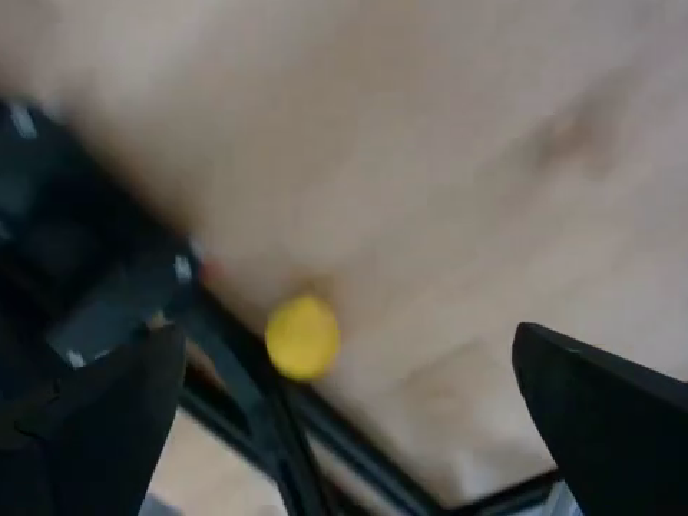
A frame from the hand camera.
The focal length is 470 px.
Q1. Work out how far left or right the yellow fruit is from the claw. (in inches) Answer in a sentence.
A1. That's 0.2 in to the left.

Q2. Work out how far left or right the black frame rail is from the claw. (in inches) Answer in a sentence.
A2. That's 1.1 in to the left.

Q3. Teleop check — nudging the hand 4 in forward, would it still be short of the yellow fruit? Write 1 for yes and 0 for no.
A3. 1

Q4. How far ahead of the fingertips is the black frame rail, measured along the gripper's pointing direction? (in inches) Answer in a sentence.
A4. The black frame rail is 5.3 in ahead.

